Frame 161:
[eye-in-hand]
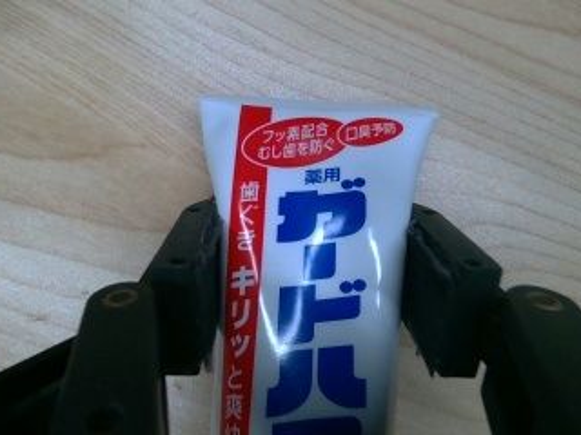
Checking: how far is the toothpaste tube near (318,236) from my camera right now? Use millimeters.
79 mm.
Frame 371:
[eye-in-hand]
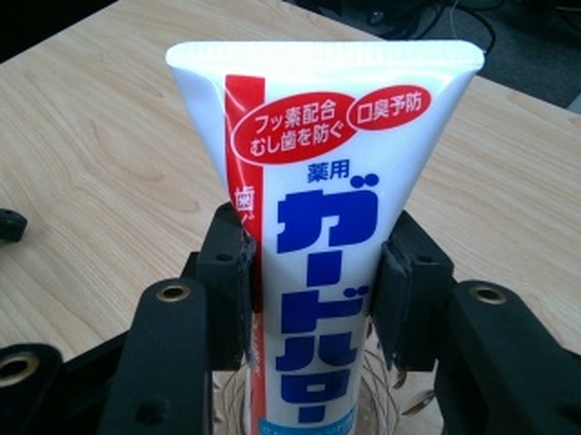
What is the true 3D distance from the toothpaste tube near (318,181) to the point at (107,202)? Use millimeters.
236 mm.
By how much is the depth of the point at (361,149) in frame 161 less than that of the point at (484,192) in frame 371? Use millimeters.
177 mm.
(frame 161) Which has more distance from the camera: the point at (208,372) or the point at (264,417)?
The point at (208,372).
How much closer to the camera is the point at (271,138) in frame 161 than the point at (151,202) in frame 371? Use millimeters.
185 mm.
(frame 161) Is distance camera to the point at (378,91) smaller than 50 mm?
No.
